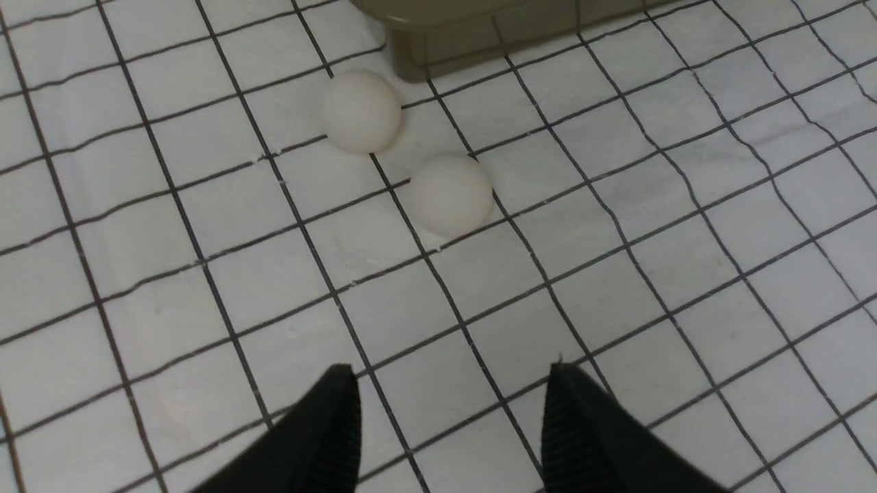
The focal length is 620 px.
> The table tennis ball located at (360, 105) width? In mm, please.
38 mm
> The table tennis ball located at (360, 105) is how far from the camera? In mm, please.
295 mm
